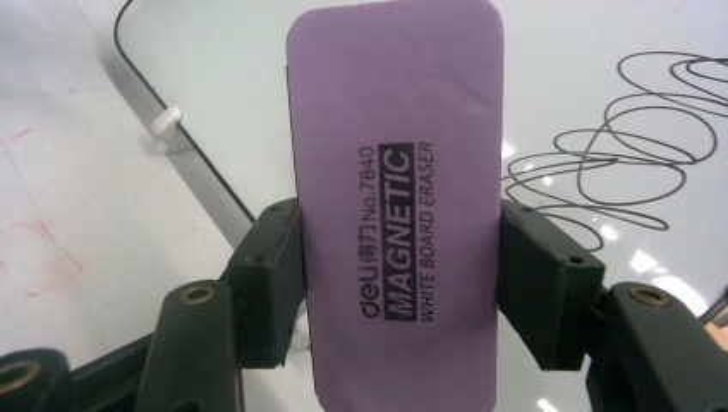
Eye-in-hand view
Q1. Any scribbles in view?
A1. Yes

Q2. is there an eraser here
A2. Yes

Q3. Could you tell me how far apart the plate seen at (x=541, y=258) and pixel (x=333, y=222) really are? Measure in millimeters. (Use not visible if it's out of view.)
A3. not visible

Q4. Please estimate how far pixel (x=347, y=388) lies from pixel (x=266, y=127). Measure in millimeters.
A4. They're about 174 millimetres apart.

